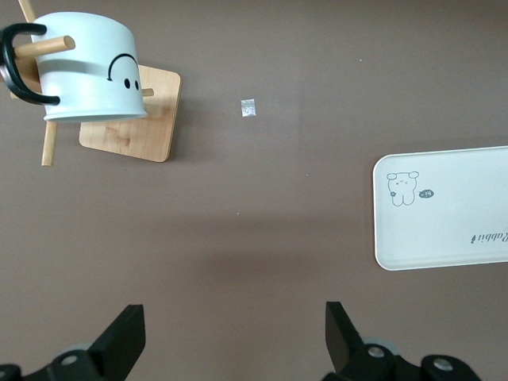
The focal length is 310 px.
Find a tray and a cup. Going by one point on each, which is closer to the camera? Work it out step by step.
Tray: at (441, 202), depth ~ 57.7 cm
Cup: at (90, 83), depth ~ 27.1 cm
Comparison: 27.1 < 57.7
Answer: cup
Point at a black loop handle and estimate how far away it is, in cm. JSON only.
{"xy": [27, 93], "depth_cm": 25.4}
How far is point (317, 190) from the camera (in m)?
0.57
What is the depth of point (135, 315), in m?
0.14
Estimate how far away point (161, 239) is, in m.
0.58
